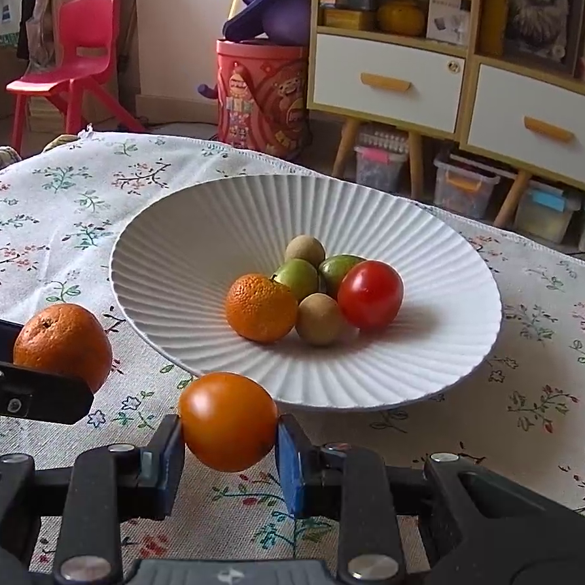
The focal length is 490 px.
If the orange tomato at column 226, row 412 were turned to face the red tomato at column 372, row 288, would it be facing to the left or right in the photo? right
To line the red tomato at column 372, row 288 up horizontally with the orange tomato at column 226, row 412 in the image, which way should it not slide, right or left? right
Does a band rising from the image's bottom edge touch the red tomato at column 372, row 288 before it touches the orange tomato at column 226, row 412? no
Which side should I shove the white ribbed bowl at column 190, row 244 from, left or right, so it slides out of the frame across the closer side edge? right
